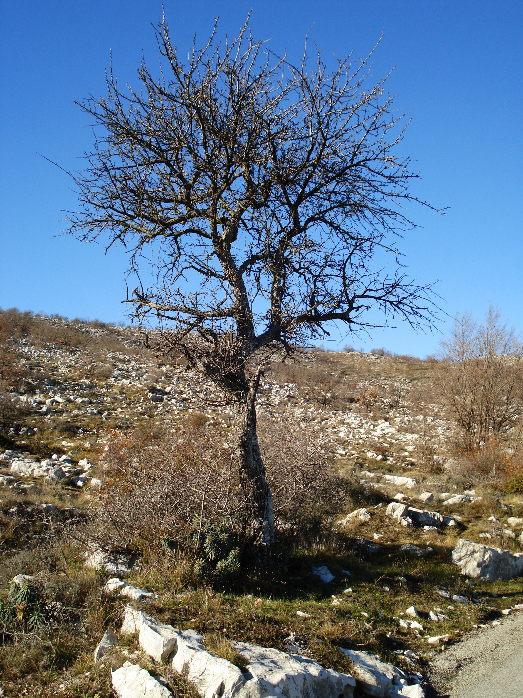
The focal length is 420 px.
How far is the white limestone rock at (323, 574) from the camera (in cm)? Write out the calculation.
Edges: (313, 565), (330, 582)
Real size ≈ 35.2 cm
Size in the image = √((330 − 313)² + (582 − 565)²) = 24 px
Distance from the camera = focal length × real size ÷ size in the image = 420 × 35.2 ÷ 24 = 616.0 cm
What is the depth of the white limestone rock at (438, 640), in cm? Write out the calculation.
Edges: (427, 641), (449, 638)
Real size ≈ 25.2 cm
Size in the image = √((449 − 427)² + (641 − 638)²) = 22 px
Distance from the camera = focal length × real size ÷ size in the image = 420 × 25.2 ÷ 22 = 481.1 cm
